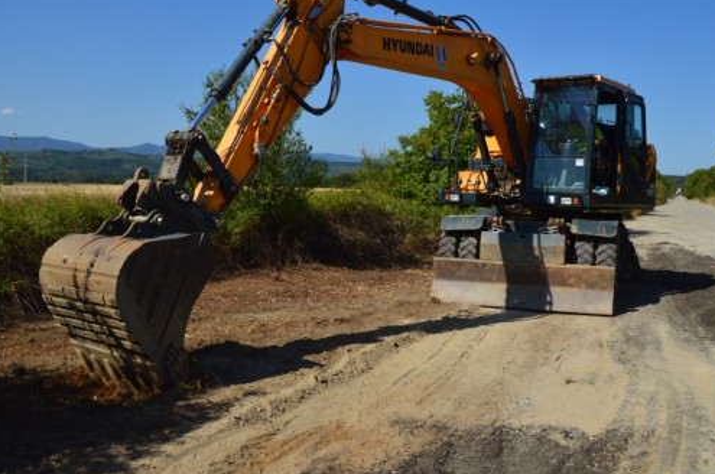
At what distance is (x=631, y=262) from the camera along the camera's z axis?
520 inches

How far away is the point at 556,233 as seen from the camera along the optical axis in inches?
406

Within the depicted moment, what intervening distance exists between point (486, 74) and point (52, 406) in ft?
22.8

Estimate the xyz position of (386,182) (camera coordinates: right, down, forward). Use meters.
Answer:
(0.84, -1.57, 20.99)

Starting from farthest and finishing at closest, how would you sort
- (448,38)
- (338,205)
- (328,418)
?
1. (338,205)
2. (448,38)
3. (328,418)

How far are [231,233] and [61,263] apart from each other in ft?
24.8

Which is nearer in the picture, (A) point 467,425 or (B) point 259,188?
(A) point 467,425

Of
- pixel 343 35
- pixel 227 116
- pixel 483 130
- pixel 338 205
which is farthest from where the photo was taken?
pixel 338 205

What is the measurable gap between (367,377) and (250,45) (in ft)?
11.4

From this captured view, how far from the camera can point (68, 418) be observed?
17.8ft

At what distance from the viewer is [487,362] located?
24.1ft

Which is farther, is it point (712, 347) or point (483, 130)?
point (483, 130)

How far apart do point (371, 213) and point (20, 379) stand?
11543 mm

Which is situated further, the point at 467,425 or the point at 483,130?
the point at 483,130

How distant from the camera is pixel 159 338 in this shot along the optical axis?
5.88 meters

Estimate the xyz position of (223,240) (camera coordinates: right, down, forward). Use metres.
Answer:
(-2.45, 0.06, 13.34)

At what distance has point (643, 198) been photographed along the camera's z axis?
11747 millimetres

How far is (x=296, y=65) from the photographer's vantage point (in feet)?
25.0

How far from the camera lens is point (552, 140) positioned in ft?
34.9

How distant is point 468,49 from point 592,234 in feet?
10.1

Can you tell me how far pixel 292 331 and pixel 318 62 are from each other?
306 centimetres

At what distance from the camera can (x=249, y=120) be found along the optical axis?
23.9ft

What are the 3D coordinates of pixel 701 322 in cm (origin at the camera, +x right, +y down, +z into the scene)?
(466, 116, 970)
